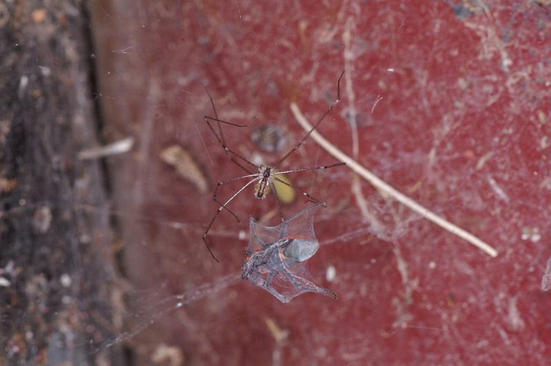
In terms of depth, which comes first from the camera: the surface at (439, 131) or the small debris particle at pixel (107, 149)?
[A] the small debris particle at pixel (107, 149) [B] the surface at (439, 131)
[B] the surface at (439, 131)
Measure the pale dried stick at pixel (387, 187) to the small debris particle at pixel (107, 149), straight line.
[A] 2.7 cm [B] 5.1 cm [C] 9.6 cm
[B] 5.1 cm
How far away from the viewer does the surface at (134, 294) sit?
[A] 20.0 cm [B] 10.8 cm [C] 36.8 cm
[B] 10.8 cm
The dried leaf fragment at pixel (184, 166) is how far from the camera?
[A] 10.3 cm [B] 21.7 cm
[A] 10.3 cm
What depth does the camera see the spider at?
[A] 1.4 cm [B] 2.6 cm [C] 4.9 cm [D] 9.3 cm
[D] 9.3 cm
